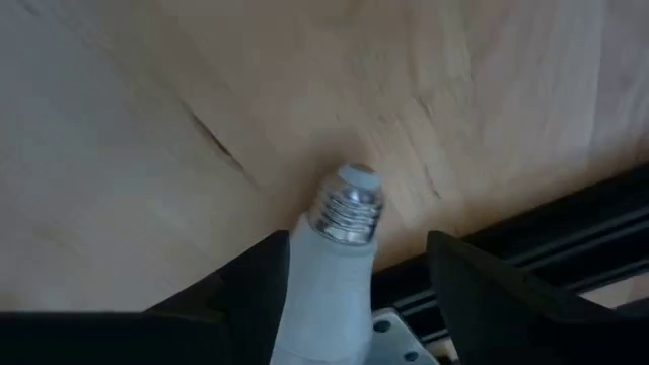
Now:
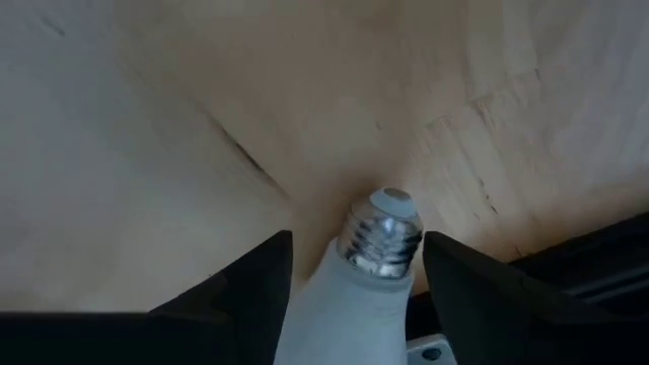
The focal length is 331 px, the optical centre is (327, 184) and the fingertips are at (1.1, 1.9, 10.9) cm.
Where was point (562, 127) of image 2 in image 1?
[492, 123]
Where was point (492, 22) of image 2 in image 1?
[434, 28]
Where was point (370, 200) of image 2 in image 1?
[338, 174]
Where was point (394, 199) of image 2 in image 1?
[361, 172]
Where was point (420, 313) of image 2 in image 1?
[377, 285]
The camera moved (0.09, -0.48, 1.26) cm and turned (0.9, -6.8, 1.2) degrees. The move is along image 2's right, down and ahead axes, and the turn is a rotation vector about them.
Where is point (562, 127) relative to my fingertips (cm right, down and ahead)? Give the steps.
Same point in image 1: (492, 123)
Lens distortion: small
With the camera's turn undone = (492, 123) rotated by (-0.9, 6.8, -1.2) degrees = (542, 120)
Parallax in x = 542 - 562 = -20 px
Pixels from centre = 542 - 327 = 215 px
Depth = (focal length · move right - pixels from centre · move ahead) / parallax = (331 · 0.09 - 215 · 1.26) / (-20) = (29.79 - 270.9) / (-20) = -241.11 / (-20) = 12.1 cm
Right of the camera = (x - centre x) · depth / focal length = (562 - 327) · 12.1 / 331 = 8.6 cm
Down from the camera = (y - centre y) · depth / focal length = (127 - 184) · 12.1 / 331 = -2.1 cm
Offset = (right, down, depth) - fingertips = (8.6, -2.1, 12.1) - (1.1, 1.9, 10.9) = (7.5, -4.0, 1.2) cm
Between the fingers? no
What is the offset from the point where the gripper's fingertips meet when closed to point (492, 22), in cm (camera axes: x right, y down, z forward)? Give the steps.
Same point in image 1: (434, 28)
Lens distortion: small
With the camera's turn undone = (434, 28) rotated by (-0.9, 6.8, -1.2) degrees = (475, 25)
Parallax in x = 475 - 492 = -17 px
Pixels from centre = 475 - 327 = 148 px
Depth = (focal length · move right - pixels from centre · move ahead) / parallax = (331 · 0.09 - 148 · 1.26) / (-17) = (29.79 - 186.48) / (-17) = -156.69 / (-17) = 9.2 cm
Right of the camera = (x - centre x) · depth / focal length = (492 - 327) · 9.2 / 331 = 4.6 cm
Down from the camera = (y - centre y) · depth / focal length = (22 - 184) · 9.2 / 331 = -4.5 cm
Offset = (right, down, depth) - fingertips = (4.6, -4.5, 9.2) - (1.1, 1.9, 10.9) = (3.5, -6.4, -1.7) cm
Between the fingers? no
